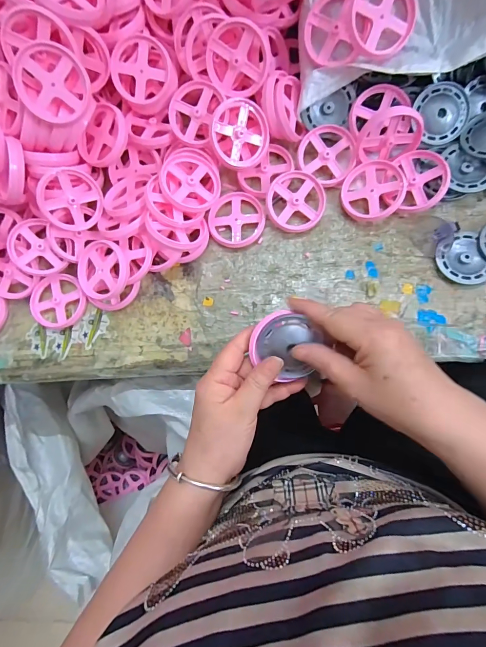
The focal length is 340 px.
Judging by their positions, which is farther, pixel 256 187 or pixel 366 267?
pixel 256 187

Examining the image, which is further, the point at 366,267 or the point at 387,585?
the point at 366,267

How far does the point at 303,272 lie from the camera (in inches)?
14.84

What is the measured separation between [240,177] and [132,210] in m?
0.130

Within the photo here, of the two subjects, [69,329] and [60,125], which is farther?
[69,329]

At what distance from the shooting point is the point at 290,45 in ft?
1.338

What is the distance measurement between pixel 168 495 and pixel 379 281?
291 mm

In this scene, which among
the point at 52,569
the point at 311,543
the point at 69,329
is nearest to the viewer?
the point at 311,543

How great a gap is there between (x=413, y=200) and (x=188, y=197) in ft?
0.789

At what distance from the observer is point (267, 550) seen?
21.9 centimetres

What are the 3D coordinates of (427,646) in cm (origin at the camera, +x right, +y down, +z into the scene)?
(8.7, 15.2, 16.0)

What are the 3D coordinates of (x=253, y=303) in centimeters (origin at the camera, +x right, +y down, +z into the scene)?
(1.2, -2.2, 37.6)

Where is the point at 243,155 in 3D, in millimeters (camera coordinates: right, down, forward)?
(1, -191, 387)

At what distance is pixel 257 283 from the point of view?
382mm

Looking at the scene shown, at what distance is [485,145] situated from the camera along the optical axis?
0.349 m

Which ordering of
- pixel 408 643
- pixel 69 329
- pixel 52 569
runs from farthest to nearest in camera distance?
pixel 52 569 → pixel 69 329 → pixel 408 643

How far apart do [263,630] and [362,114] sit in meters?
0.442

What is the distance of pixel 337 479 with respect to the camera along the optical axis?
11.57 inches

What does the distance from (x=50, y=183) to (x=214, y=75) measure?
8.35 inches

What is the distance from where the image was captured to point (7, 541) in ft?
2.212

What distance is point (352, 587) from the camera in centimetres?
18.4

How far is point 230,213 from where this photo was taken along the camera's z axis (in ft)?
1.313

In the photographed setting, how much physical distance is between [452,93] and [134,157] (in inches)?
13.89
